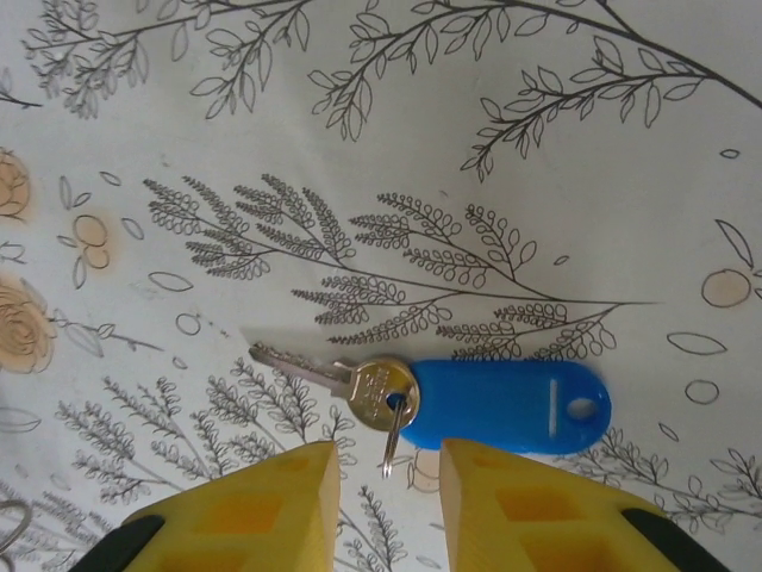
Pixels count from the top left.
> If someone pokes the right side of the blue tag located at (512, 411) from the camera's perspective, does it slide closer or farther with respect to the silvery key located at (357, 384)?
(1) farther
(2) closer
(2) closer
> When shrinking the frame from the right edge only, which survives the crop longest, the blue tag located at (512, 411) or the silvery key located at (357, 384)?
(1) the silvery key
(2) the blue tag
(1) the silvery key
